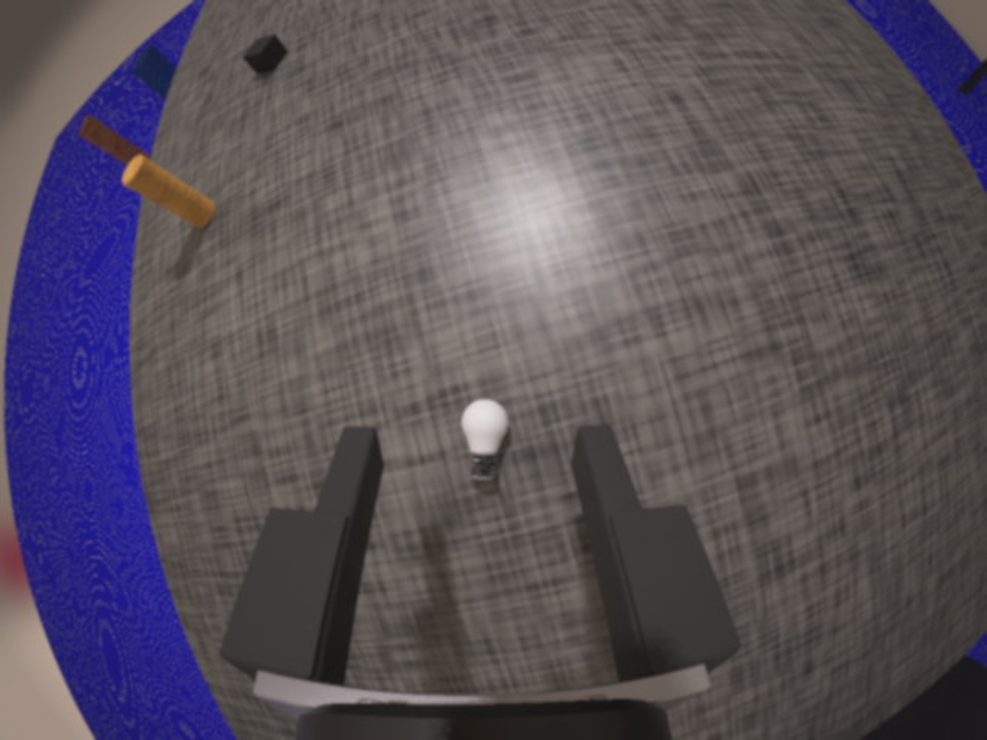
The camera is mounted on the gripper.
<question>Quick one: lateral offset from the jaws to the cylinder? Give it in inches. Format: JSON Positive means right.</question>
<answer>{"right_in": -8.3}</answer>
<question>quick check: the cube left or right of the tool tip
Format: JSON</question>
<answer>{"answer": "left"}</answer>
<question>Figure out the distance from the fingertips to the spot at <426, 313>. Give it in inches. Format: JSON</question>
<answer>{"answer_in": 3.9}</answer>
